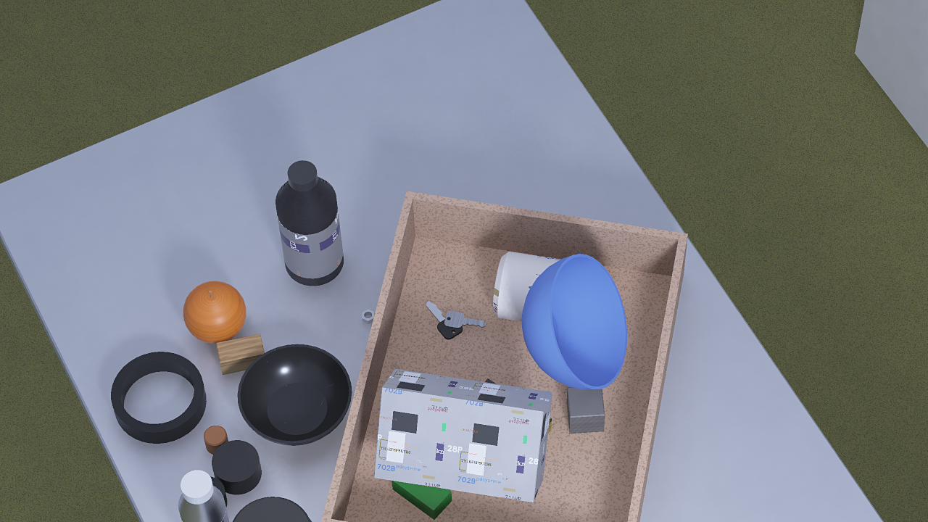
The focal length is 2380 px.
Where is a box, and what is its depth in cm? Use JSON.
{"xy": [462, 435], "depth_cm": 232.1}
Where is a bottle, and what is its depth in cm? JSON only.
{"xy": [309, 226], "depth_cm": 245.3}
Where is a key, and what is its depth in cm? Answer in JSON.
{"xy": [441, 325], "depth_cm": 251.0}
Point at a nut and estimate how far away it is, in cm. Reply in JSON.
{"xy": [367, 313], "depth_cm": 252.4}
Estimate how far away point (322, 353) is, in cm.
246.3
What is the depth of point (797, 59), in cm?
385.1
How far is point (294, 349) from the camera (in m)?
2.468
